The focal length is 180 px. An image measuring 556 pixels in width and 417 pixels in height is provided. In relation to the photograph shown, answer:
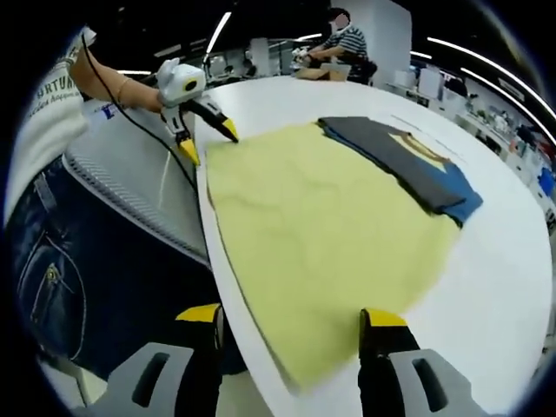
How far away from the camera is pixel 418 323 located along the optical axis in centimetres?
10.3

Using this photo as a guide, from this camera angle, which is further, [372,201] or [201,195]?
[201,195]

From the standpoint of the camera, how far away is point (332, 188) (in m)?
0.207

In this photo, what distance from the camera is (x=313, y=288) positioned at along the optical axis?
132mm

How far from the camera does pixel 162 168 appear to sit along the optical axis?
0.187 metres

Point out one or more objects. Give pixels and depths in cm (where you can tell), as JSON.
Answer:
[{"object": "template", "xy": [321, 226], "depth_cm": 17.1}, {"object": "garment", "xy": [407, 161], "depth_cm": 24.2}, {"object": "bare table", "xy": [495, 287]}]

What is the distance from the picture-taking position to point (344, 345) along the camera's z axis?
0.336 ft

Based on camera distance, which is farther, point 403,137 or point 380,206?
point 403,137

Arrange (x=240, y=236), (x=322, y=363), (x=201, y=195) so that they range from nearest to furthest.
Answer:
(x=322, y=363) → (x=240, y=236) → (x=201, y=195)

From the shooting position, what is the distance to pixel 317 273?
0.141 m

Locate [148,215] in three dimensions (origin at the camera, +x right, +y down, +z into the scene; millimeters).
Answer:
(-117, -8, 123)

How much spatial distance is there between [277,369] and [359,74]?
1.855 meters

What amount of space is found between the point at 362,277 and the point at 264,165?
19.0 centimetres

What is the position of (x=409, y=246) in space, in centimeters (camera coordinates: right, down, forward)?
(11.7, 2.1, 14.9)

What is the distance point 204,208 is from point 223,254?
0.242 feet

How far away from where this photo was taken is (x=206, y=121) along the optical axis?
0.889ft

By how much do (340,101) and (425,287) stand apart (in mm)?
634

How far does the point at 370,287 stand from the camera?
129mm
